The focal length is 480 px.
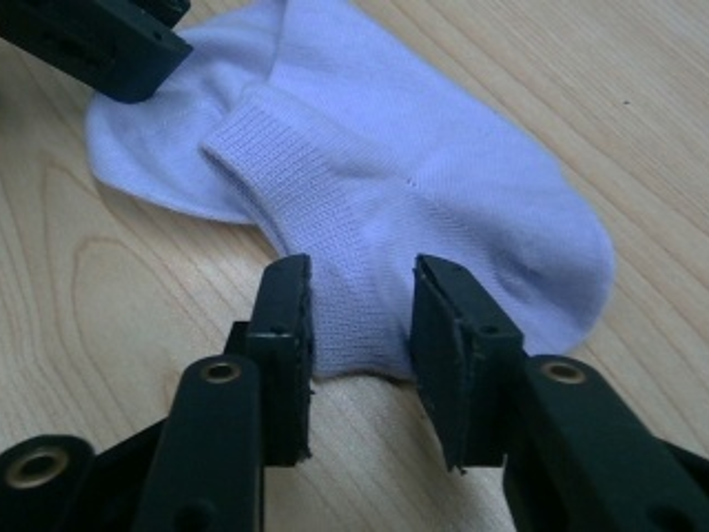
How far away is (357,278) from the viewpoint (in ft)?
0.310

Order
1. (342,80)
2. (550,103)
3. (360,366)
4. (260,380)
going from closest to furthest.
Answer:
(260,380) < (360,366) < (342,80) < (550,103)

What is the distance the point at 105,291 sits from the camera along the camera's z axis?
0.366 feet

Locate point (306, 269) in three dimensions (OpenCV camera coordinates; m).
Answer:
(-0.009, 0.001, 0.089)

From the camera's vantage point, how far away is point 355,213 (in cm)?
9.7

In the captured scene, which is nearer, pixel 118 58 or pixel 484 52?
pixel 118 58

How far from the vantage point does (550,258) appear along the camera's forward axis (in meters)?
0.093

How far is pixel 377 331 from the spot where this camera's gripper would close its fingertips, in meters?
0.022

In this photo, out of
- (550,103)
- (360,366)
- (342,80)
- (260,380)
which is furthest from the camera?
(550,103)

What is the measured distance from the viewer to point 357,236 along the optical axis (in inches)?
3.80

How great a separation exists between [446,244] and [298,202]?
3.1cm

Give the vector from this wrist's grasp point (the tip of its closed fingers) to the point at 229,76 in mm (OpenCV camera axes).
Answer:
(-33, -55, 8)

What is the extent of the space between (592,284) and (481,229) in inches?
0.90

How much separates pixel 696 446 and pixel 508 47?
0.401 ft

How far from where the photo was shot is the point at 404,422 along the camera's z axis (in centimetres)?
10.5

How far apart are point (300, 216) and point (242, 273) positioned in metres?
0.031

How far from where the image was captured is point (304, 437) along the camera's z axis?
0.246ft

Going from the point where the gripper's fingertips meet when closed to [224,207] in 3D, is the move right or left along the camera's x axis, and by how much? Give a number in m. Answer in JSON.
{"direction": "left", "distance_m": 0.030}

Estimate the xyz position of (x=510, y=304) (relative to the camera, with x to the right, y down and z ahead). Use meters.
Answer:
(0.030, 0.008, 0.097)

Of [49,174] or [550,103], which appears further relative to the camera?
[550,103]

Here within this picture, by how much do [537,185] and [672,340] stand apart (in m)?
0.054

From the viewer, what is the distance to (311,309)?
89mm

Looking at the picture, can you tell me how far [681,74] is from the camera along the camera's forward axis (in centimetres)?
15.8

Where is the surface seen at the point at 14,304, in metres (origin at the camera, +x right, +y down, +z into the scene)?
(-0.081, 0.009, 0.108)

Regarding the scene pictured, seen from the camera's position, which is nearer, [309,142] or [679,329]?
[309,142]

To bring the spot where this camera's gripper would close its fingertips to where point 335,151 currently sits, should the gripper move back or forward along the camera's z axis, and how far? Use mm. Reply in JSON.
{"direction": "back", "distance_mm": 17}
